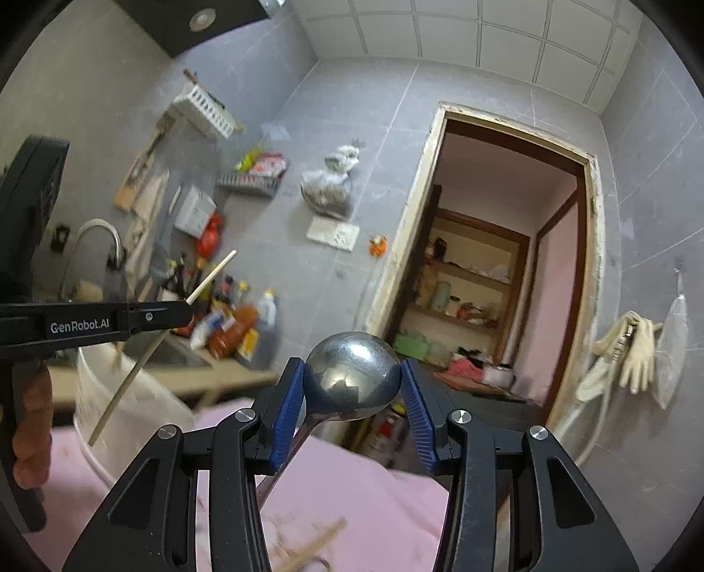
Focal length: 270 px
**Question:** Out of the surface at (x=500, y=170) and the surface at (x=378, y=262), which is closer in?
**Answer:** surface at (x=378, y=262)

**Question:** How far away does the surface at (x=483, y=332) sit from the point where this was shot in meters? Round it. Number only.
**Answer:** 2.0

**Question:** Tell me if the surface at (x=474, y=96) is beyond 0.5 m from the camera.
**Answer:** Yes.

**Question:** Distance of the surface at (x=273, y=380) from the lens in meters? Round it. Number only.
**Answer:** 0.8

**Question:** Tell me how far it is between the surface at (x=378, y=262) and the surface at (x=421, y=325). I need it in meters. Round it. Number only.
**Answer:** 1.4

